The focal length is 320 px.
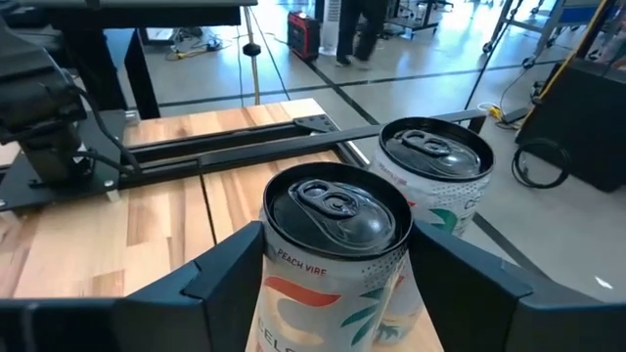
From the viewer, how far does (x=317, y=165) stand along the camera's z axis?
0.436ft

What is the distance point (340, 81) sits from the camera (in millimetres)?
2897

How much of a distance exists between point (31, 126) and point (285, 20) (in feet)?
13.749

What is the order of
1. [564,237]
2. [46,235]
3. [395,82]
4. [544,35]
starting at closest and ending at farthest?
[46,235] → [564,237] → [395,82] → [544,35]

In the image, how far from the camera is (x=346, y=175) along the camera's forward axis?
0.132 meters

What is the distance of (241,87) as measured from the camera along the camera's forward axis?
8.618ft

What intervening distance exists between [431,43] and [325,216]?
4.440 m

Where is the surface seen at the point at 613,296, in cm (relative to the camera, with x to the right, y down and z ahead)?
(122.4, 47.9, 127.0)

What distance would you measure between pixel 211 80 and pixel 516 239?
8.118 ft

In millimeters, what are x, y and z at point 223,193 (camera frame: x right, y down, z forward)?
(-112, 20, 415)

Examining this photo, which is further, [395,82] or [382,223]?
[395,82]

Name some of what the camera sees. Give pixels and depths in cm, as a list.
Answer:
- white can [337, 255]: 9.4 cm

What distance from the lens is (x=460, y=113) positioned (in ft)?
0.761

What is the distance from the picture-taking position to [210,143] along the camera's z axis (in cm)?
47.6

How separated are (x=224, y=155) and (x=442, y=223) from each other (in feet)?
1.198

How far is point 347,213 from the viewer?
112mm

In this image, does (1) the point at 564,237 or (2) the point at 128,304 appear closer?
(2) the point at 128,304

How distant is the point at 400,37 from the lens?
13.373ft
